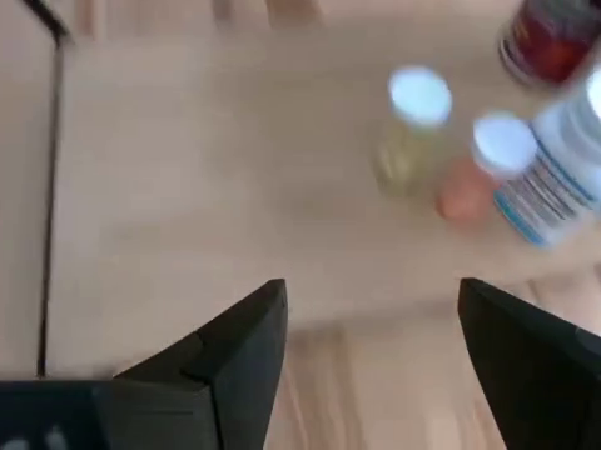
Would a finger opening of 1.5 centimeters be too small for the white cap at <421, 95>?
yes

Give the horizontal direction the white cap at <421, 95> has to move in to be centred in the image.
left

